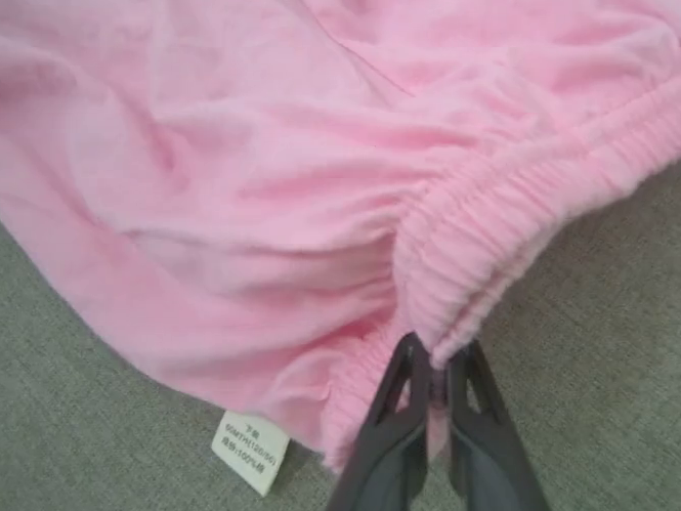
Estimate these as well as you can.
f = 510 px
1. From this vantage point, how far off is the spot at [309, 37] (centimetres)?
I'd say 18.2 centimetres.
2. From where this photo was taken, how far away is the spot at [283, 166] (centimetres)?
14.7 centimetres, roughly.
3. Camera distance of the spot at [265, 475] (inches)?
Roughly 6.4 inches from the viewpoint.
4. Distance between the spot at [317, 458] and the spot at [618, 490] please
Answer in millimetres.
Approximately 93 millimetres.
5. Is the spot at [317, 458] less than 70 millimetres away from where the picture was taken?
Nope.
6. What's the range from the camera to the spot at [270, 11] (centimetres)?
It's roughly 19.1 centimetres from the lens.
